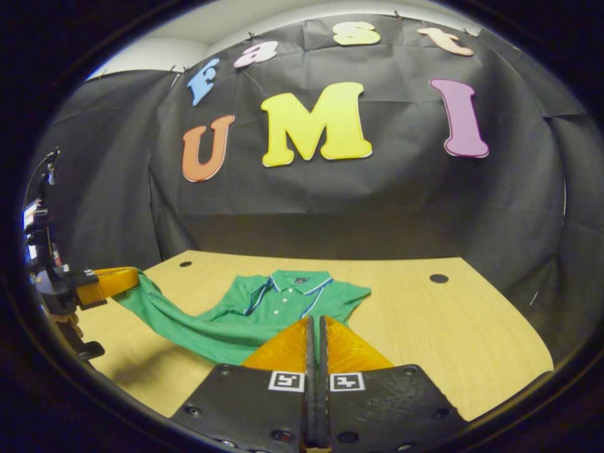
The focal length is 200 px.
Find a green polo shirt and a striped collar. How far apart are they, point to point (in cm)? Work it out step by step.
Green polo shirt: at (266, 302), depth ≈ 41.1 cm
Striped collar: at (283, 277), depth ≈ 51.2 cm
Offset in the image plane ≈ 4.8 cm
Depth offset = 51.2 − 41.1 = 10.1 cm
Straight-line distance = √(offset in the image plane² + depth offset²) = √(4.8² + 10.1²) = 11.2 cm
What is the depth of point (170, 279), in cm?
51.7
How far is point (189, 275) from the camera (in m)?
0.552
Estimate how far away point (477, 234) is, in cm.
47.6
